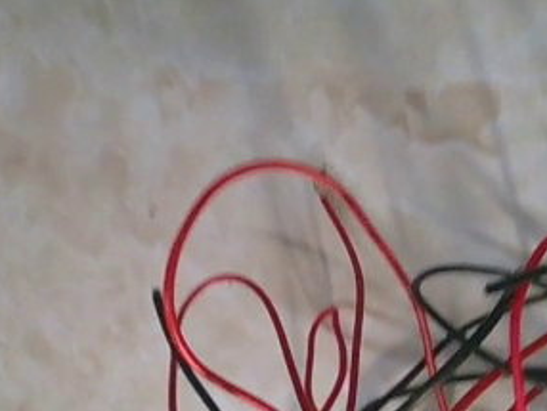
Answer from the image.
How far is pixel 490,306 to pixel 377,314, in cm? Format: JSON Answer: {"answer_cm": 4.6}
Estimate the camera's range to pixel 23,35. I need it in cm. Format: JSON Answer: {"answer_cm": 43.6}
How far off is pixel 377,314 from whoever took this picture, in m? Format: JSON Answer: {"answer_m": 0.319}
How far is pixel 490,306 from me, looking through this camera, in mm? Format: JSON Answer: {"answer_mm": 298}
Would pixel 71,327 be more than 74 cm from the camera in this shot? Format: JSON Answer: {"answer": false}
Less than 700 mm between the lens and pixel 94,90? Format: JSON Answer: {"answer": true}
